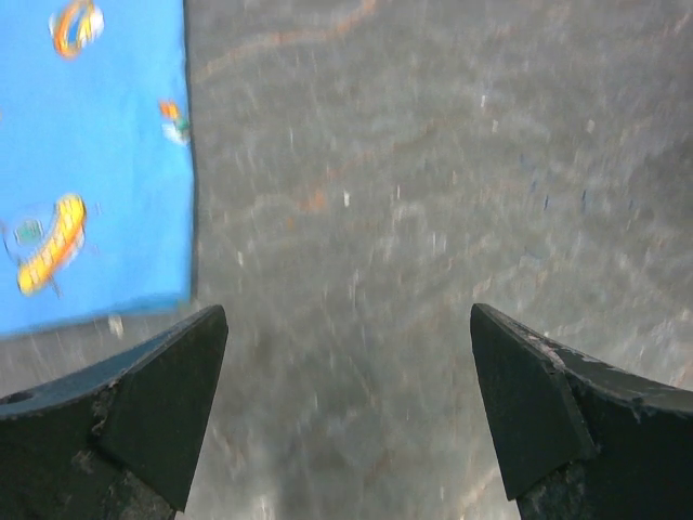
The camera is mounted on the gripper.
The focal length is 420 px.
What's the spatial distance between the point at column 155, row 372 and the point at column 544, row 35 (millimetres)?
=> 383 mm.
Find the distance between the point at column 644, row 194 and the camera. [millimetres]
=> 279 mm.
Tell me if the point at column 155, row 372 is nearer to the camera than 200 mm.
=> Yes.
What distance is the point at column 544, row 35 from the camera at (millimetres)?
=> 344 mm.
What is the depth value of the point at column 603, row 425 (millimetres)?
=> 71 mm.
